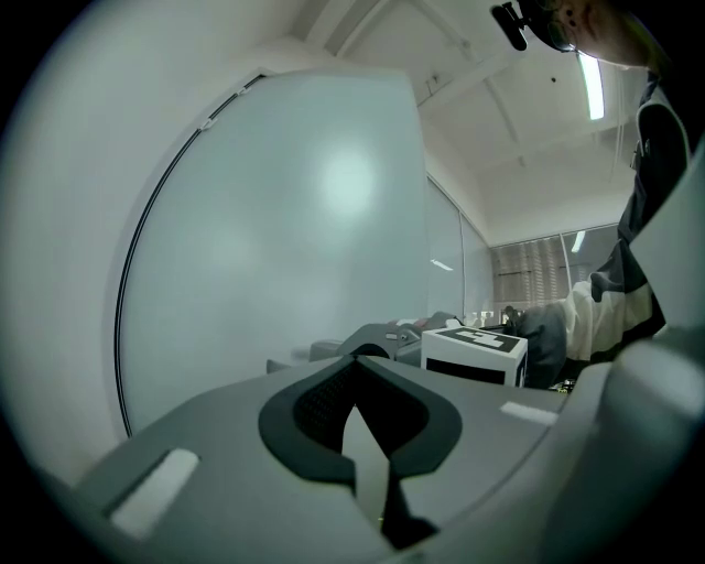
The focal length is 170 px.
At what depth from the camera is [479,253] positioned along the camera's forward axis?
176.2cm

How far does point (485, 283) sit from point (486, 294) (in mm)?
144

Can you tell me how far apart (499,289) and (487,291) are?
0.410m

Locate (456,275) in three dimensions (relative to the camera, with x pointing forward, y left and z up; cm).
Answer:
(130.3, -89.0, 2.5)

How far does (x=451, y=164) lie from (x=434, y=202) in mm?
1027

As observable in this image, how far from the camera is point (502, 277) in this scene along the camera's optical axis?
6.463ft

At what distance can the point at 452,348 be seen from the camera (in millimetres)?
85

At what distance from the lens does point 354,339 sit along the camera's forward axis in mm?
183

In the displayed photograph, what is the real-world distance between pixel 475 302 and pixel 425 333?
1.911m

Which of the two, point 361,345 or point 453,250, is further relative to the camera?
point 453,250

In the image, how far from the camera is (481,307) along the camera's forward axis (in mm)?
1662

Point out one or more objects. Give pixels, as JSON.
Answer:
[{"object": "door", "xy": [277, 221]}]

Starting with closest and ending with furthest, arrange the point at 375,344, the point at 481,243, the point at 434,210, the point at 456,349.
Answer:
1. the point at 456,349
2. the point at 375,344
3. the point at 434,210
4. the point at 481,243

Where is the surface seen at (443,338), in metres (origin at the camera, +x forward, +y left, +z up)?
(0.090, -0.054, -0.036)

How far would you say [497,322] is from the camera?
1.925 metres

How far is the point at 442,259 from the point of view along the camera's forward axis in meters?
1.184

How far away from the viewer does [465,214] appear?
1582 millimetres

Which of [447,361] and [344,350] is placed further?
[344,350]
